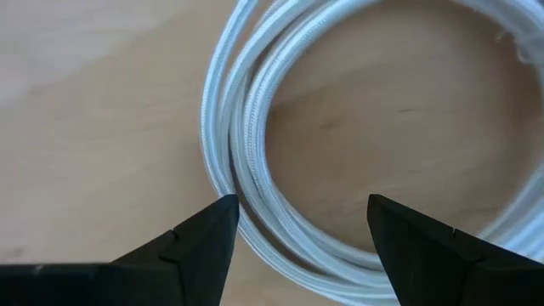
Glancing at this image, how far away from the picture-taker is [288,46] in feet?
0.284

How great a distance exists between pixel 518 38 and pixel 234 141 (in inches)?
3.87

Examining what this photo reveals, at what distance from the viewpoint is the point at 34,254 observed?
128 millimetres

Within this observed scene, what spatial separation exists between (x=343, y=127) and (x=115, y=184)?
95 millimetres

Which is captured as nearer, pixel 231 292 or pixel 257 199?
pixel 257 199

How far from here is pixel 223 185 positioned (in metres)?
0.106

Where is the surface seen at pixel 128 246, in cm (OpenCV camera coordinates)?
(-6.5, 4.1, 12.3)

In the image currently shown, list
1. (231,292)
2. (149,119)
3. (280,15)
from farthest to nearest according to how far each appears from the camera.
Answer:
(231,292)
(149,119)
(280,15)

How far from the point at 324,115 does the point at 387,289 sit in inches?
2.96

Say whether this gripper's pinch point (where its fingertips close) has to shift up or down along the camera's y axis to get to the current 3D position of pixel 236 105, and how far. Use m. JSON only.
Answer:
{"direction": "up", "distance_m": 0.036}

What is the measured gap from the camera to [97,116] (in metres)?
0.106

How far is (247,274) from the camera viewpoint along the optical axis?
122 millimetres

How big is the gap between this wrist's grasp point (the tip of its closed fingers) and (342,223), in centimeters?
1.9

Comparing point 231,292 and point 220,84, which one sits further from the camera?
point 231,292

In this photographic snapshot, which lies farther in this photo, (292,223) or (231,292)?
(231,292)

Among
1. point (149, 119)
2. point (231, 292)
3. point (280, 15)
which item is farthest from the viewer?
point (231, 292)

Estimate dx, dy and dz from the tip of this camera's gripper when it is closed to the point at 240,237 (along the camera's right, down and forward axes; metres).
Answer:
(-0.024, 0.015, 0.006)

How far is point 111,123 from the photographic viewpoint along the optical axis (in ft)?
0.349

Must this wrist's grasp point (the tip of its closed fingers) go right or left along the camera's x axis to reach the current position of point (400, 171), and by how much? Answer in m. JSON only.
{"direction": "right", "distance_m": 0.037}

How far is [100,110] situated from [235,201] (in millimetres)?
63

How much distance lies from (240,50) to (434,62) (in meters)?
0.063

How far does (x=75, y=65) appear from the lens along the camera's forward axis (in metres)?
0.101

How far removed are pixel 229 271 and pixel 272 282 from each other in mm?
20

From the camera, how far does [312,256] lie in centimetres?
10.6

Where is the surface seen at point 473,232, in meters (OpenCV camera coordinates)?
(0.077, 0.030, 0.106)

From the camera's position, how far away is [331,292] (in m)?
0.114

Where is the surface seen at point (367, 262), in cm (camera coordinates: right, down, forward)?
(3.7, 4.2, 10.8)
